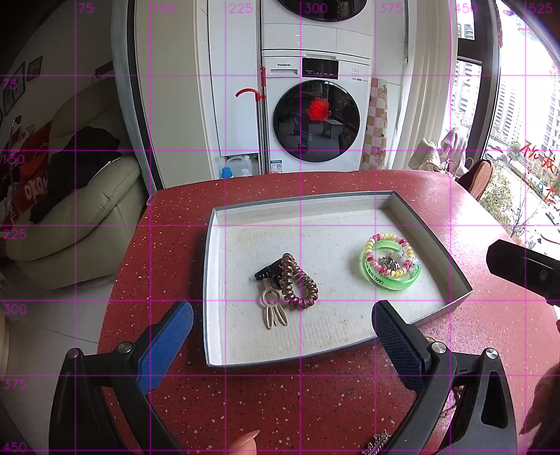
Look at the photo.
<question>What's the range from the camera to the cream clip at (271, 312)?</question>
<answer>The depth is 20.9 cm.</answer>
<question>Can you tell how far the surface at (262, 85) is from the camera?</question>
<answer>It's 75.1 cm away.</answer>
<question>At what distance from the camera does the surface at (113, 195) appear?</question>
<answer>Roughly 59.4 cm from the viewpoint.</answer>
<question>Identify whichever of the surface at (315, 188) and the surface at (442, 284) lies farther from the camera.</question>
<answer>the surface at (315, 188)</answer>
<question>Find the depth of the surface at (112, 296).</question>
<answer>Its depth is about 21.9 cm.</answer>
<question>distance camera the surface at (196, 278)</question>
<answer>24.9 cm or so.</answer>
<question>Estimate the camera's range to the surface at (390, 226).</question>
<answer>Close to 30.5 cm.</answer>
